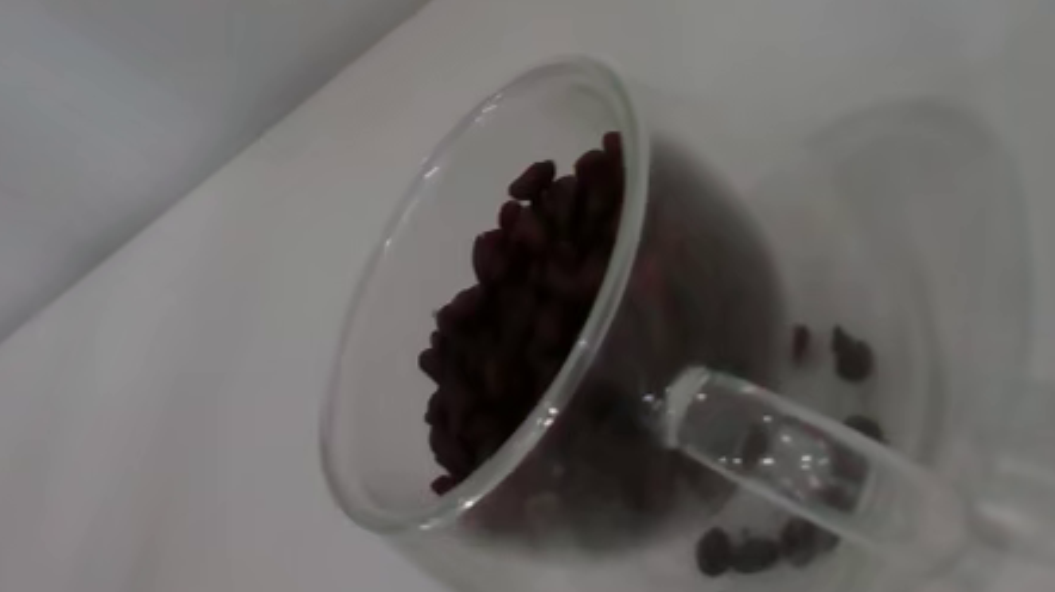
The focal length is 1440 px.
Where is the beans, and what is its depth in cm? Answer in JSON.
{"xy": [528, 299], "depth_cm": 25.9}
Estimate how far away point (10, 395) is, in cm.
75.2
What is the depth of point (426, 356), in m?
0.27
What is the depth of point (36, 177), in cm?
67.1
